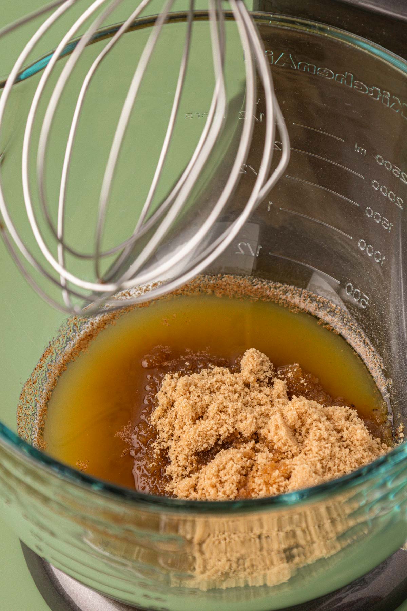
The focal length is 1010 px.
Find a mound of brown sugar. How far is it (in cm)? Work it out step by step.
Location: (253, 434)
Edge pixels: (151, 421), (388, 449)
Apparent size = sqrt((388 - 151)^2 + (449 - 421)^2) = 239 px
True size ≈ 8.9 cm
Depth = focal length * true size / apparent size = 1010 * 8.9 / 239 = 37.6 cm
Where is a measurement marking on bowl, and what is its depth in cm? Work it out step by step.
Location: (316, 221)
Edge pixels: (280, 207), (351, 236)
Apparent size = sqrt((351 - 280)^2 + (236 - 207)^2) = 77 px
True size ≈ 3.4 cm
Depth = focal length * true size / apparent size = 1010 * 3.4 / 77 = 44.6 cm
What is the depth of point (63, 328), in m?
0.429
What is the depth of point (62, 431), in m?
0.397
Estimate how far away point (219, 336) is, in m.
0.426
